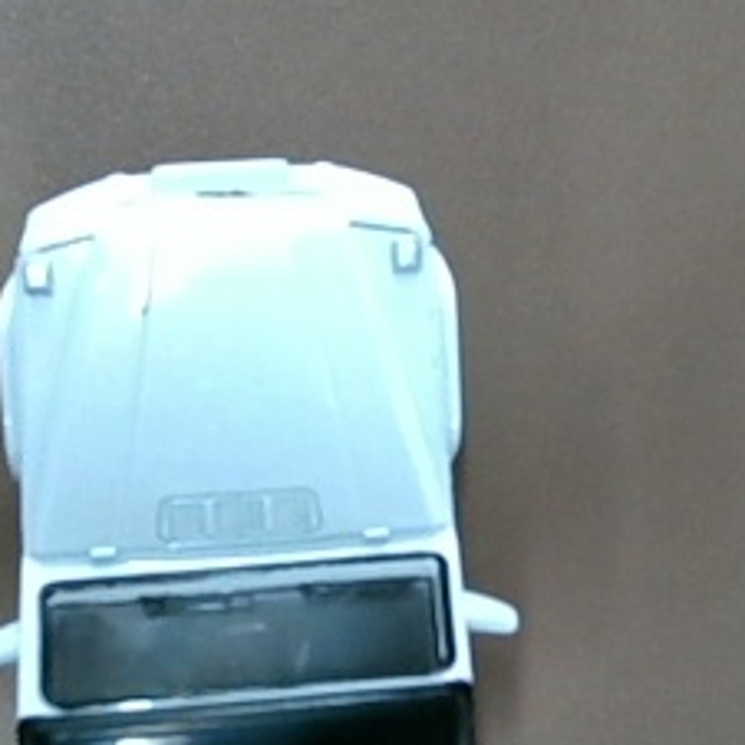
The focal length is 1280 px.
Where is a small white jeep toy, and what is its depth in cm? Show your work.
Position in the image: (235, 420)
Endpoints: (203, 166), (247, 698)
Span in the image = √((247 − 203)² + (698 − 166)²) = 534 px
Real span ≈ 5.7 cm
Distance from the camera = focal length × real span ÷ span in the image = 1280 × 5.7 ÷ 534 = 13.7 cm
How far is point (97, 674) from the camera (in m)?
0.13
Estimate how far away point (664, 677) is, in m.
0.18
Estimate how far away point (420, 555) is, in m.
0.14
